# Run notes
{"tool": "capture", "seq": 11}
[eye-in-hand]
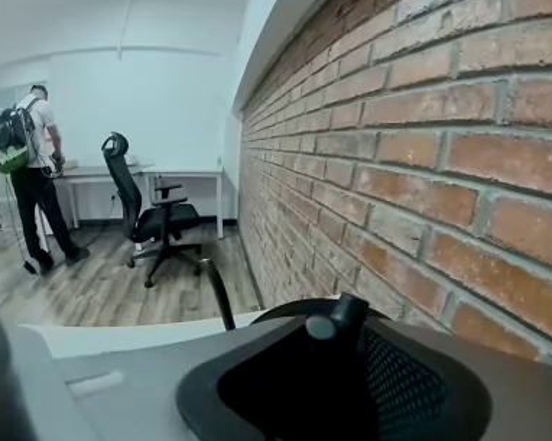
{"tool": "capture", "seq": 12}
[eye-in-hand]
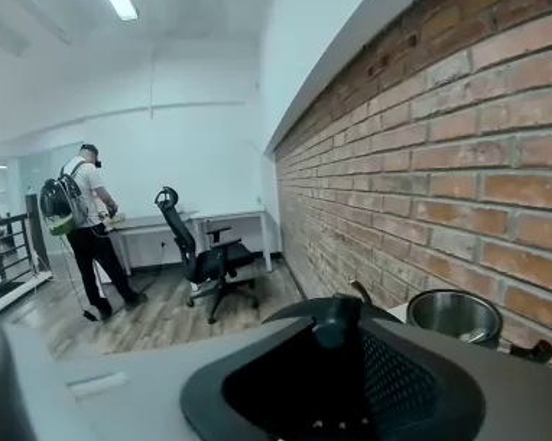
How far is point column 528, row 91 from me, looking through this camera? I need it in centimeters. 14 cm
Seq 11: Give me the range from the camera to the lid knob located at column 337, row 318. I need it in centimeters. 9 cm
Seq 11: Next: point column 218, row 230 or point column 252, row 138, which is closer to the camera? point column 252, row 138
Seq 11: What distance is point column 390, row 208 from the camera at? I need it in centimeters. 28 cm
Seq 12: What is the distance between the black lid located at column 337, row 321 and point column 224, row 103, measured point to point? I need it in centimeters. 312 cm
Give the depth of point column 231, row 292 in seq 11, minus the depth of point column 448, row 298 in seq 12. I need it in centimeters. 138 cm
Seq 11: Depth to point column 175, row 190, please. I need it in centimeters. 217 cm
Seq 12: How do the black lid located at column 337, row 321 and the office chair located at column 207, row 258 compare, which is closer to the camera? the black lid
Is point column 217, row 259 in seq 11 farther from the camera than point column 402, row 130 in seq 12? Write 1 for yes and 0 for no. 1
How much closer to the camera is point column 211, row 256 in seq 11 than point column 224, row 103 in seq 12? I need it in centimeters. 62 cm
